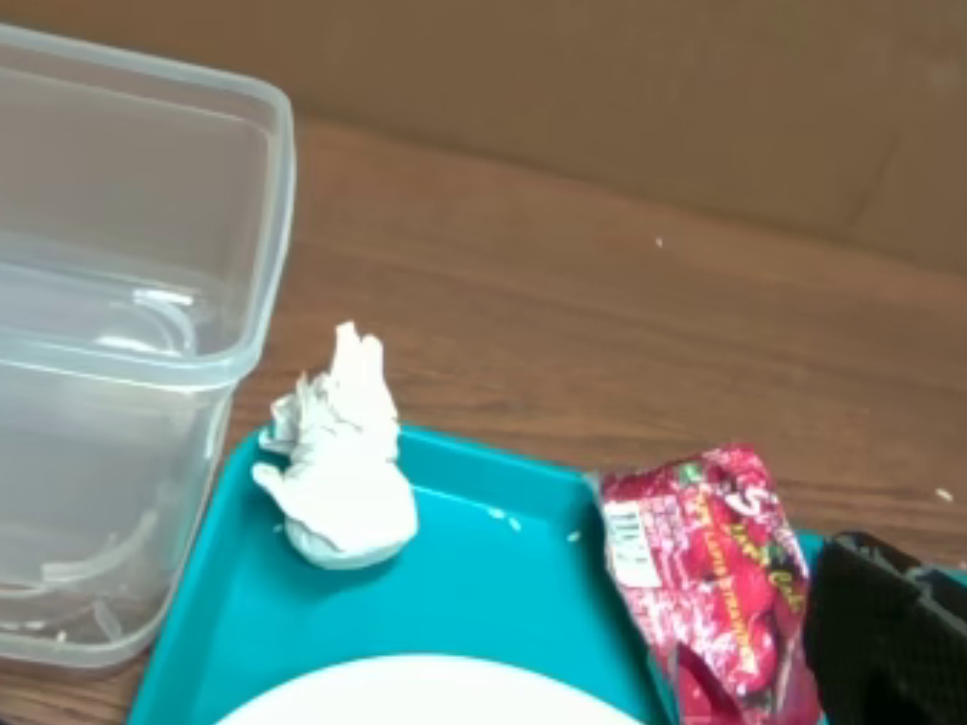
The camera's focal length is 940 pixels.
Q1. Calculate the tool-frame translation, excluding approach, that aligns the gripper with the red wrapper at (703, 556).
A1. right 115 mm, down 163 mm

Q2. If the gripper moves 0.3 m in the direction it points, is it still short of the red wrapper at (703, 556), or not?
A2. nope

